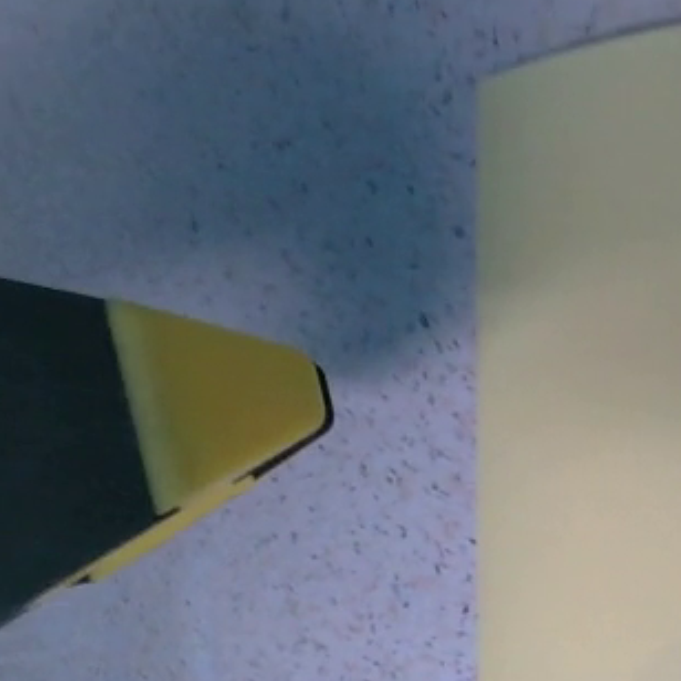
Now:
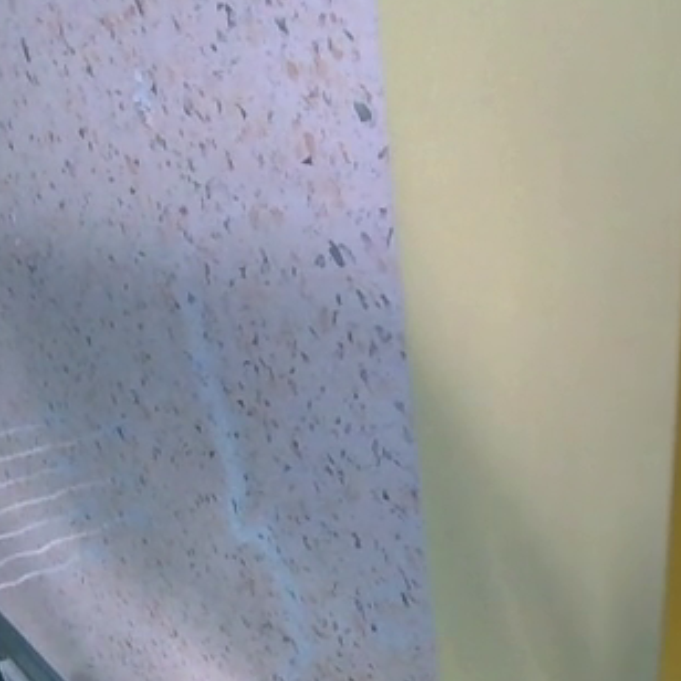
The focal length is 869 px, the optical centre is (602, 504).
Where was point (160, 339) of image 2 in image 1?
hidden
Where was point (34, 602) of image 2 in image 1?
out of view
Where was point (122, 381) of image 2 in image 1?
hidden
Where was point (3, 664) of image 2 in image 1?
out of view
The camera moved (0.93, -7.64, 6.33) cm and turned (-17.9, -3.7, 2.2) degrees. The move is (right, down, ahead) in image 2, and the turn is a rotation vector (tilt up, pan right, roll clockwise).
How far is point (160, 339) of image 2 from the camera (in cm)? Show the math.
In image 1: hidden, so can't triangulate
Depth ≈ 22.0 cm
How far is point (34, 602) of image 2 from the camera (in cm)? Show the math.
In image 1: out of view, so can't triangulate
Depth ≈ 46.4 cm
